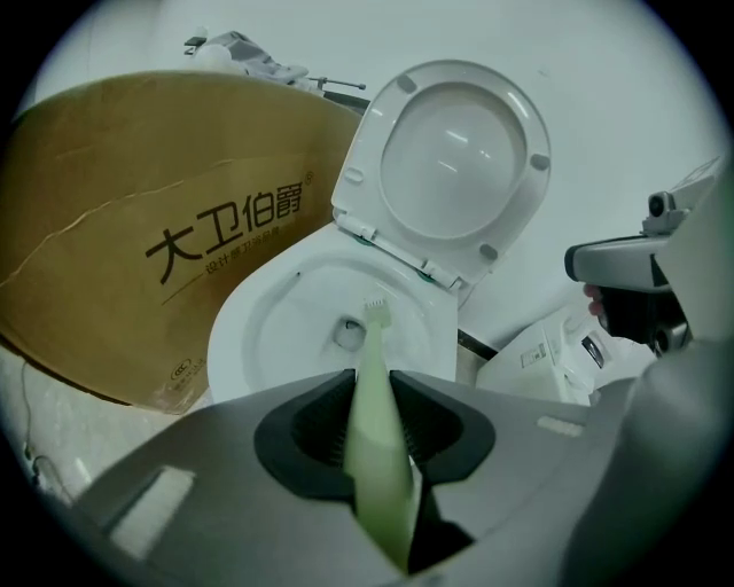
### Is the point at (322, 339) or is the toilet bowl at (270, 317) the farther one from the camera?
the point at (322, 339)

